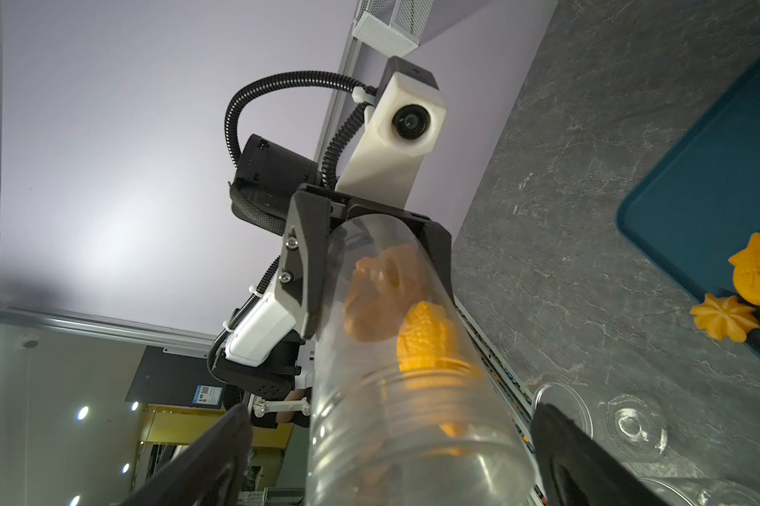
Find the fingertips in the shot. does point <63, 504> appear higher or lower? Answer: Lower.
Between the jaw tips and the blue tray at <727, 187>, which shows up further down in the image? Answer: The jaw tips.
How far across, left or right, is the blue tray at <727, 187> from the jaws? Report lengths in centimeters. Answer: Right 34.4 cm.
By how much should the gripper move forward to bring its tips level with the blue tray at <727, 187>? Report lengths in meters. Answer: Roughly 0.242 m.
